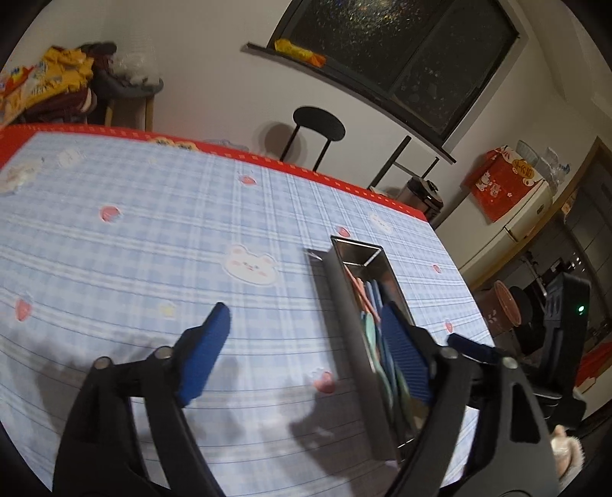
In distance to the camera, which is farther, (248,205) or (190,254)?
(248,205)

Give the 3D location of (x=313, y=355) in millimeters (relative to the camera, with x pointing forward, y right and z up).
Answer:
(225, 7, -114)

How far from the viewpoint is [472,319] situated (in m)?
0.42

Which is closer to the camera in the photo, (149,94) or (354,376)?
(354,376)

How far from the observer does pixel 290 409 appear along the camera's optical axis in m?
0.18

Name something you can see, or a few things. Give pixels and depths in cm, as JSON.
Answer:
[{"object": "cloth", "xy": [153, 237], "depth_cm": 22.3}, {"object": "red box", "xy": [501, 184], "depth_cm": 126.5}, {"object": "tray", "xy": [344, 306], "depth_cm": 26.1}]

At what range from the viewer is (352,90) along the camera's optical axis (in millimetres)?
991

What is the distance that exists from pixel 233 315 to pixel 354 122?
123.6cm

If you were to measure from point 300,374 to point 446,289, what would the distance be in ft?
1.31

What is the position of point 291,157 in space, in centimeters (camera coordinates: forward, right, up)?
(120.6, -8.1, 47.0)

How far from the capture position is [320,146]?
119.3 centimetres

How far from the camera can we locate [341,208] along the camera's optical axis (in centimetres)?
45.4

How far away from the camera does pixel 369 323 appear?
0.814ft

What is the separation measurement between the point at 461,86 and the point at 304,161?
1302 mm

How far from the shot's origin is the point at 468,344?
19.2 cm

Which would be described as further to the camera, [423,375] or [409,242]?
[409,242]

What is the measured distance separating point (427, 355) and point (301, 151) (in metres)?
1.25

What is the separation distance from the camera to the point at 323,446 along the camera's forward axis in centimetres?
15.9
